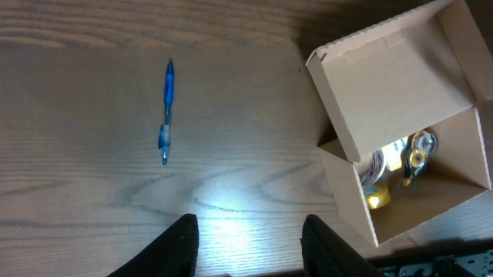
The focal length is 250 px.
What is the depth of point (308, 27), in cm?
36.8
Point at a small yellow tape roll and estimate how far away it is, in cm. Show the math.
Pixel: (379, 198)
Opposite edges: (373, 185), (381, 206)
Span in the image = sqrt((381 - 373)^2 + (206 - 185)^2) = 22 px
Physical span ≈ 3.4 cm
Distance = focal length * physical span / span in the image = 250 * 3.4 / 22 = 38.6 cm
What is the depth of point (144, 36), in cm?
33.1
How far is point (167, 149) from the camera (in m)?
0.360
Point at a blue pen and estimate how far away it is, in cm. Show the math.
Pixel: (165, 141)
Opposite edges: (162, 163), (169, 62)
Span in the image = sqrt((169 - 162)^2 + (163 - 62)^2) = 101 px
Physical span ≈ 14.3 cm
Distance = focal length * physical span / span in the image = 250 * 14.3 / 101 = 35.4 cm
